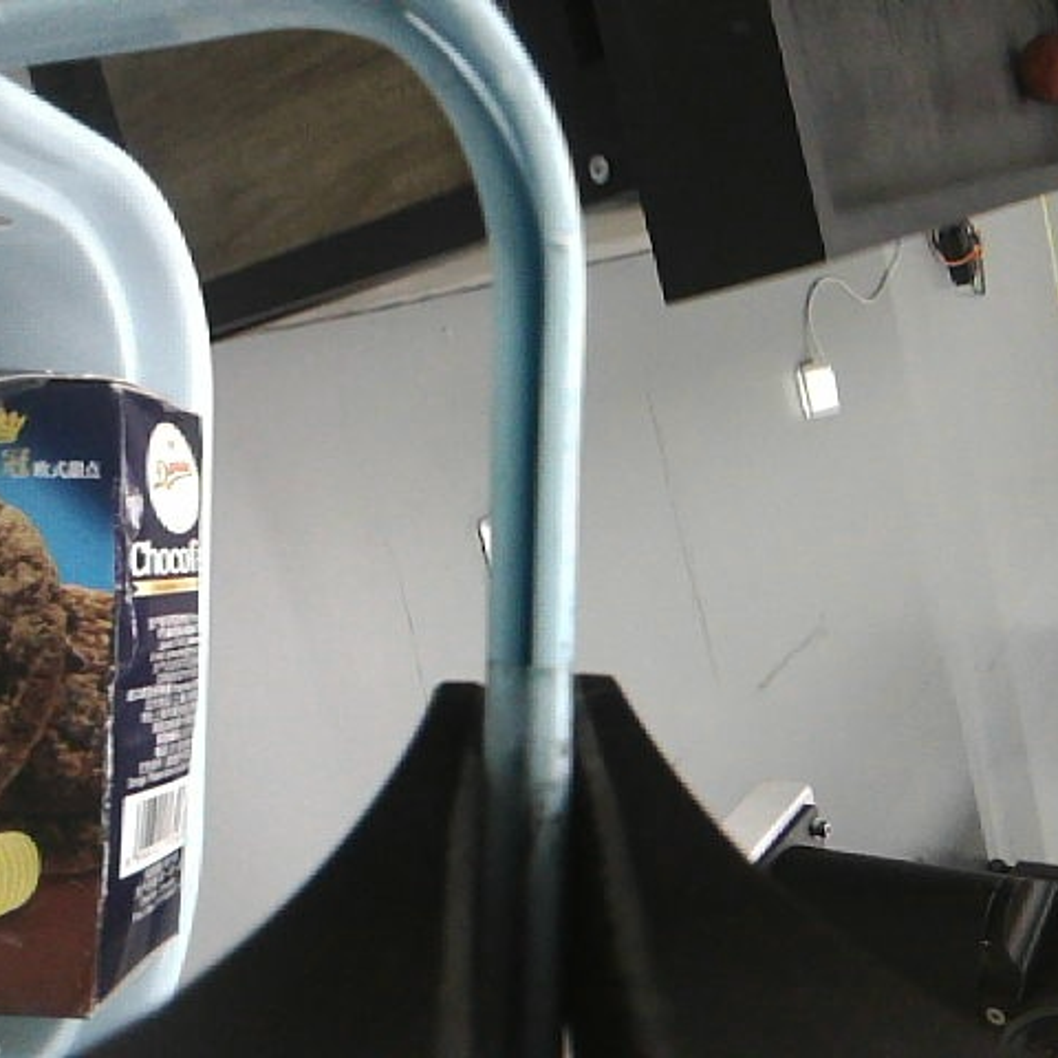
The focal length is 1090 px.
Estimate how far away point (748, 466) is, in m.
2.07
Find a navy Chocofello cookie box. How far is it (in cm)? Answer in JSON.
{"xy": [25, 534], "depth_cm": 23.0}
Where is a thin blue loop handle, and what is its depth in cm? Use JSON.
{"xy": [459, 45], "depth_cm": 10.0}
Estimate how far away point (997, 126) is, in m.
1.19
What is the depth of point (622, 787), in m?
0.09
